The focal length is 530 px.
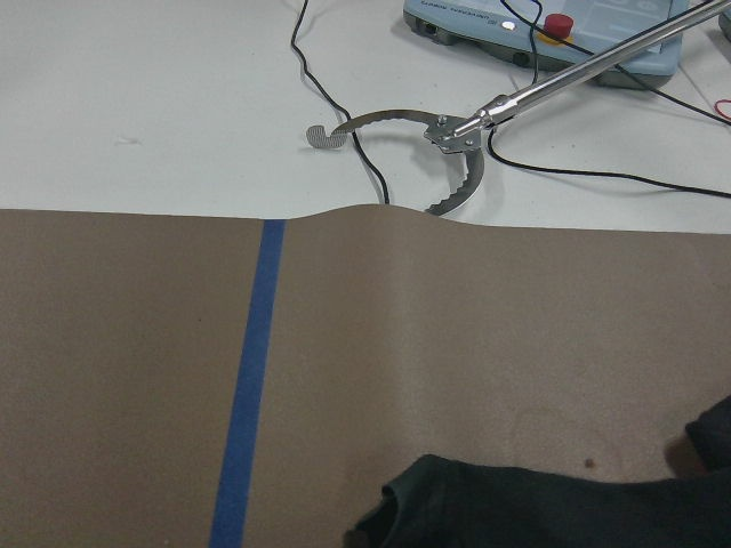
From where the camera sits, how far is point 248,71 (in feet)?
1.80

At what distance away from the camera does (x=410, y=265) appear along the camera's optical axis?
0.24m

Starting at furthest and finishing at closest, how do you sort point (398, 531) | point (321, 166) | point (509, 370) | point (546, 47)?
point (546, 47) → point (321, 166) → point (509, 370) → point (398, 531)

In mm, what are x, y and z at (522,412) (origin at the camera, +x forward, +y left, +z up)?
(195, -58, -50)

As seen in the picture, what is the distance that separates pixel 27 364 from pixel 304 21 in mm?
545

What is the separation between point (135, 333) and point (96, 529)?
73 mm

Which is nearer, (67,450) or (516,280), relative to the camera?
(67,450)

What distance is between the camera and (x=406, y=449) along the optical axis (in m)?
0.18

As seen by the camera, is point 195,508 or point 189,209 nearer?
point 195,508

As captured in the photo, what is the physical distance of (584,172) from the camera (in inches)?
17.94

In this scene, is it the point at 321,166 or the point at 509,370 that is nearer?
the point at 509,370

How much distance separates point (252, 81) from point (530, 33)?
291 millimetres

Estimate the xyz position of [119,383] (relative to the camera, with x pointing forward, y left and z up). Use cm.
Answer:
(19.5, 9.1, -3.9)

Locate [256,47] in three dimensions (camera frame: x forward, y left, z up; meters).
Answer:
(0.580, 0.120, 0.251)

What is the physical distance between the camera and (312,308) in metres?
0.22

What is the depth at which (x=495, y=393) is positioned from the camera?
7.86 inches

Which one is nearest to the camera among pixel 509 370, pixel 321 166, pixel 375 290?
pixel 509 370

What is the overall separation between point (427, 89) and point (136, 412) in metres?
0.45

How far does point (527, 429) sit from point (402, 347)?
5.5 centimetres

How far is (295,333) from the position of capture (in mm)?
212

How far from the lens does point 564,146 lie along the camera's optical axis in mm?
488

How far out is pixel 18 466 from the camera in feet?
0.57

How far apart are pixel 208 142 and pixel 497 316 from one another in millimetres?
340
